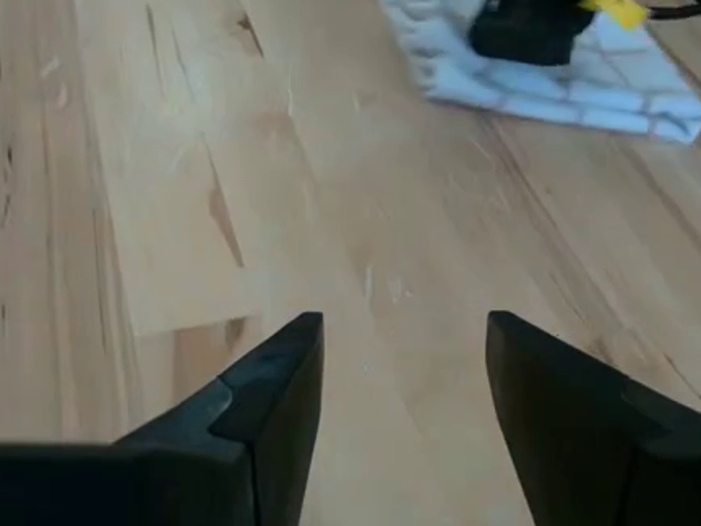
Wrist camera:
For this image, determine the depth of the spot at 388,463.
18.1cm

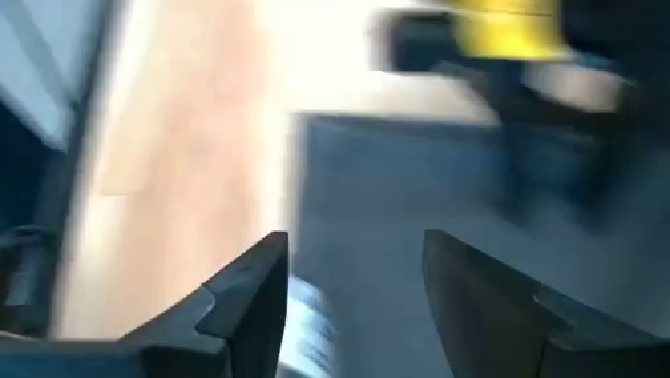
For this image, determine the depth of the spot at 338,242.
22.4cm

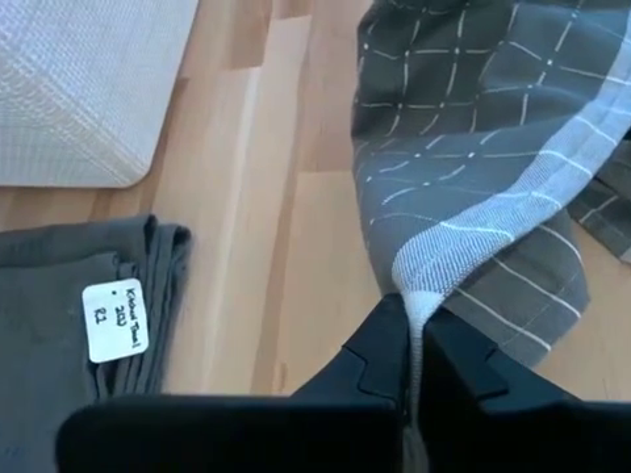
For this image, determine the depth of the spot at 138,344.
28.4cm

